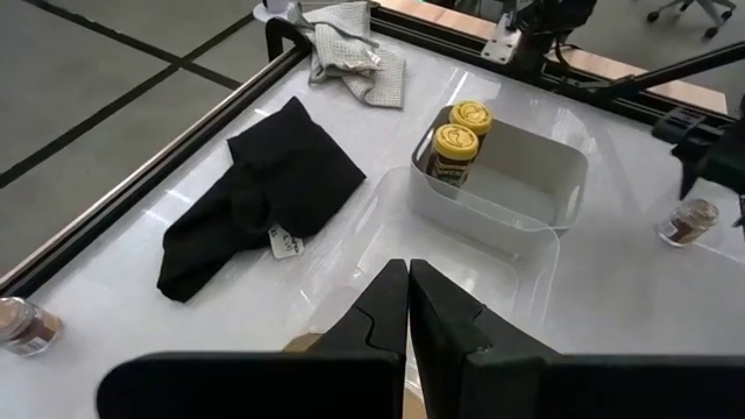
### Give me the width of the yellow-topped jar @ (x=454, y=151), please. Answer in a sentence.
Width-wise, the yellow-topped jar @ (x=454, y=151) comes in at 4.8 cm.

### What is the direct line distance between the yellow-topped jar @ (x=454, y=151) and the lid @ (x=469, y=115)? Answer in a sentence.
distance from the yellow-topped jar @ (x=454, y=151) to the lid @ (x=469, y=115) is roughly 6.4 cm

